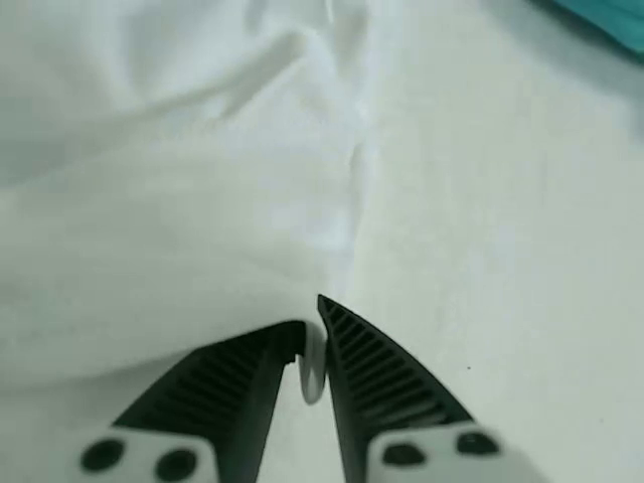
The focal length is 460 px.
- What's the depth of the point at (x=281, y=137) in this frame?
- 0.136 m
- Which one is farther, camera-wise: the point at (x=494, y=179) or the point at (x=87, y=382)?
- The point at (x=494, y=179)
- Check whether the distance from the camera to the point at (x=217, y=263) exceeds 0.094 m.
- Yep
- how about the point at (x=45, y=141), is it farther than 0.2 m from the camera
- Nope
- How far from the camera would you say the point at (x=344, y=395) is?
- 0.099 m
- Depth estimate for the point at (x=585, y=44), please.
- 0.164 m
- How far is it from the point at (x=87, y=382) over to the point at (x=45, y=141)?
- 0.067 m
